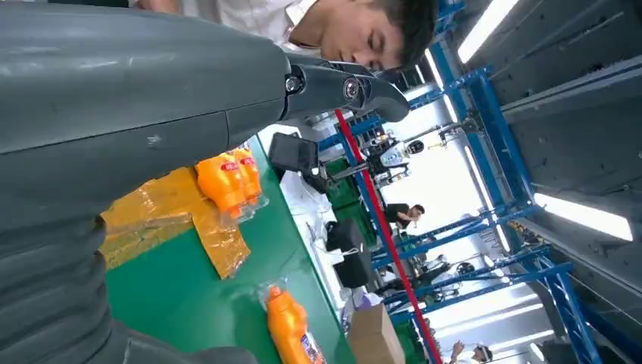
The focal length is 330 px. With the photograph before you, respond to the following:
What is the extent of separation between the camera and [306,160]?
1008 mm

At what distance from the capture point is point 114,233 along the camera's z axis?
37.6 centimetres
